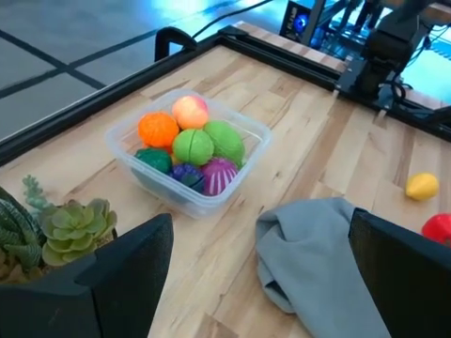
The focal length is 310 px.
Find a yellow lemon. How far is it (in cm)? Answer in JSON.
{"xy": [423, 183], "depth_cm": 46.2}
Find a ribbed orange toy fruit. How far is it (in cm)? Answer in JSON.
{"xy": [158, 127], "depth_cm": 38.4}
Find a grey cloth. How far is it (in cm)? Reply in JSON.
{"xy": [313, 283], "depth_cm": 31.2}
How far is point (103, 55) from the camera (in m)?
2.275
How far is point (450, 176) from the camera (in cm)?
54.4
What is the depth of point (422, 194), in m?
0.464
